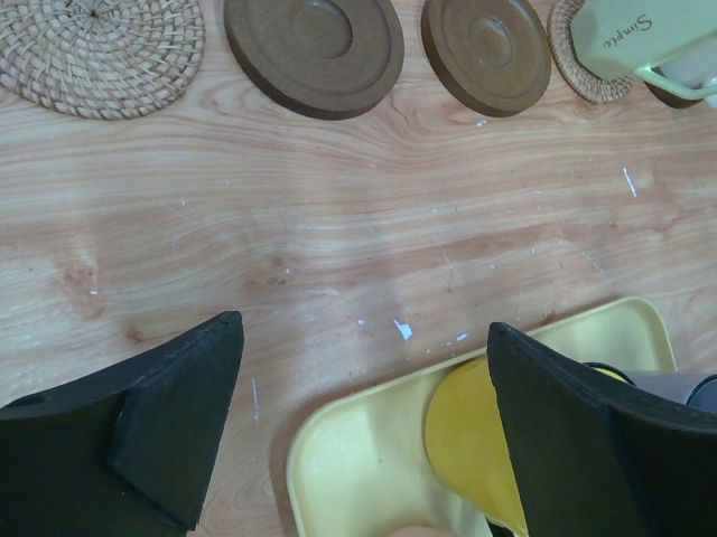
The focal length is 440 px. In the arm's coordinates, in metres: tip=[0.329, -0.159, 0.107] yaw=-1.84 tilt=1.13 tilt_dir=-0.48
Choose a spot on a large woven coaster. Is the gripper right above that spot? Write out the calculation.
Large woven coaster: at (87, 58)
Going straight down, the gripper lands at: (295, 339)
Error right in the image ≈ -0.112 m
Error up in the image ≈ 0.128 m
Image right, in the arm's axes = (cos(yaw), sin(yaw)) = (cos(-1.84), sin(-1.84)) = (-0.266, -0.964)
Image up, in the arm's axes = (-sin(yaw), cos(yaw)) = (0.964, -0.266)
Move = error right × image right + error up × image up = -0.112 × (-0.266, -0.964) + 0.128 × (0.964, -0.266) = (0.153, 0.074) m
New position = tip + move = (0.329, -0.159) + (0.153, 0.074) = (0.482, -0.085) m
Length of the move = √(0.153² + 0.074²) = 0.170 m
Lined up (within 0.02 m)? 0.170 ≥ 0.02, so no
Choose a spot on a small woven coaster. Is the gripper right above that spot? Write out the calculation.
Small woven coaster: at (596, 90)
Going straight down, the gripper lands at: (295, 339)
Error right in the image ≈ 0.239 m
Error up in the image ≈ 0.213 m
Image right, in the arm's axes = (cos(yaw), sin(yaw)) = (cos(-1.84), sin(-1.84)) = (-0.266, -0.964)
Image up, in the arm's axes = (-sin(yaw), cos(yaw)) = (0.964, -0.266)
Move = error right × image right + error up × image up = 0.239 × (-0.266, -0.964) + 0.213 × (0.964, -0.266) = (0.142, -0.287) m
New position = tip + move = (0.329, -0.159) + (0.142, -0.287) = (0.471, -0.446) m
Length of the move = √(0.142² + (-0.287)²) = 0.320 m
Lined up (within 0.02 m)? 0.320 ≥ 0.02, so no
